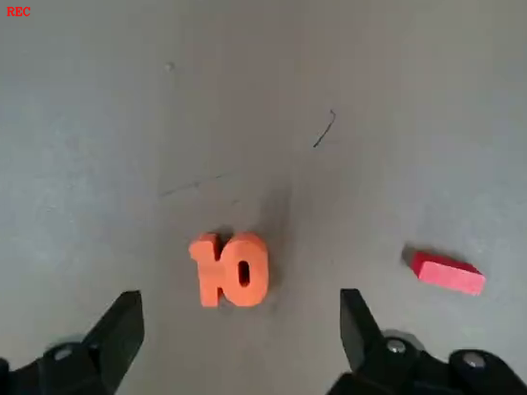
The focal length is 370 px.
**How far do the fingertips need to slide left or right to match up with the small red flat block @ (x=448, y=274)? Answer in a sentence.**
I need to move sideways to line up with the small red flat block @ (x=448, y=274), and the move is 10.0 cm to the right.

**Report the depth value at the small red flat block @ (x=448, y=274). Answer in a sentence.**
The small red flat block @ (x=448, y=274) is at a depth of 18.3 cm.

